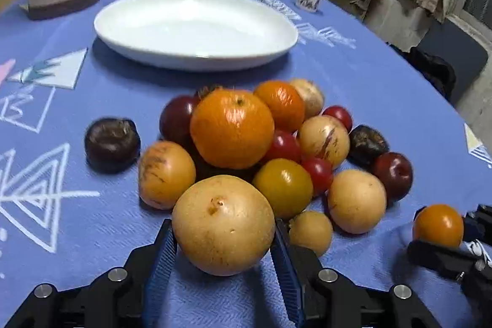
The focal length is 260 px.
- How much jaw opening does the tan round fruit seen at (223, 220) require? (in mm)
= 43
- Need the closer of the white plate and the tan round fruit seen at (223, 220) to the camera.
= tan round fruit
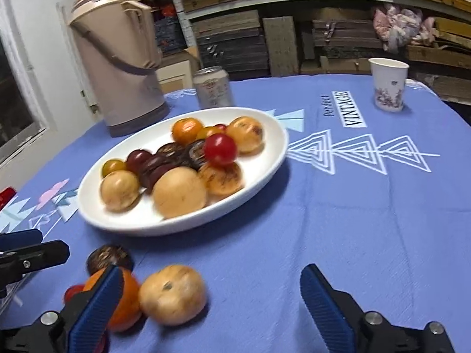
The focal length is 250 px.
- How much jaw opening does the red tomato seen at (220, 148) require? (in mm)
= 29
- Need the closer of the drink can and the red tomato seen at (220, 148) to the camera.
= red tomato
